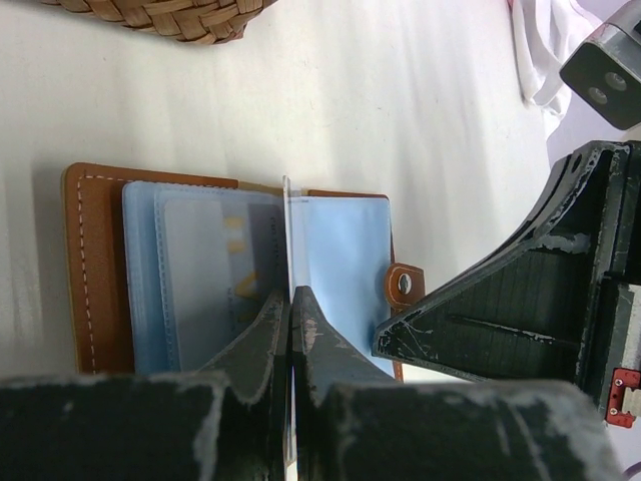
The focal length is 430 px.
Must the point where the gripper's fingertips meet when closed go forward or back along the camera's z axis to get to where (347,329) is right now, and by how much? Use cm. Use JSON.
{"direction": "forward", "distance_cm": 4.0}

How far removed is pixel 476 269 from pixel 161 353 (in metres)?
0.128

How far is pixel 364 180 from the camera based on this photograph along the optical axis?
223 millimetres

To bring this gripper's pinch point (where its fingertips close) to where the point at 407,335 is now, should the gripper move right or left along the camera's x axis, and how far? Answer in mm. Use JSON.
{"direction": "right", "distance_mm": 46}

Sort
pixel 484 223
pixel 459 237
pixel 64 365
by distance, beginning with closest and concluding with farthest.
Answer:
pixel 64 365 → pixel 459 237 → pixel 484 223

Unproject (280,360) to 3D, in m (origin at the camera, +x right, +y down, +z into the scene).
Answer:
(-0.008, 0.024, 0.086)

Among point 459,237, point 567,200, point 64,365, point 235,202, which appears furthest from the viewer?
point 459,237

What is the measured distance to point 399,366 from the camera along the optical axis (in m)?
0.220

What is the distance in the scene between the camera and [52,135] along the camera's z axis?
0.113 m

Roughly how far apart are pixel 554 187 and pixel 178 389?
19.7 centimetres

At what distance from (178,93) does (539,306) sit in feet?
0.507

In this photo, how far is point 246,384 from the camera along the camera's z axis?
0.071 m

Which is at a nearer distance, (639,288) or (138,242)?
(138,242)

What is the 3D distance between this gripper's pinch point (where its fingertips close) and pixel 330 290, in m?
0.038

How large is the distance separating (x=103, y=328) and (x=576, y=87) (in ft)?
0.711

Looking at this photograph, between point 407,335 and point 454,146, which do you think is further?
point 454,146

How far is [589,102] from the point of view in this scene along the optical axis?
20.2cm

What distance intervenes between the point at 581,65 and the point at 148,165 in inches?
7.19

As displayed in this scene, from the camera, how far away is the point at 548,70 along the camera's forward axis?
463mm

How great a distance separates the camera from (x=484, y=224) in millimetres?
338

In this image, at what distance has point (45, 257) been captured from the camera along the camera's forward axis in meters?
0.109

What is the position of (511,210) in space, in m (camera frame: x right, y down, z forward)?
(0.168, -0.026, 0.389)

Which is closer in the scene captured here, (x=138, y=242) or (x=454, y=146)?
(x=138, y=242)

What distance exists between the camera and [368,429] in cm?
3.1

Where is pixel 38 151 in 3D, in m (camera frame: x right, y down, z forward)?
(-0.075, -0.024, 0.110)

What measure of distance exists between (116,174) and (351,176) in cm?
12.2

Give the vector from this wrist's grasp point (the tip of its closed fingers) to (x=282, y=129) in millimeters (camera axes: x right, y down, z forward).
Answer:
(-6, -66, 33)
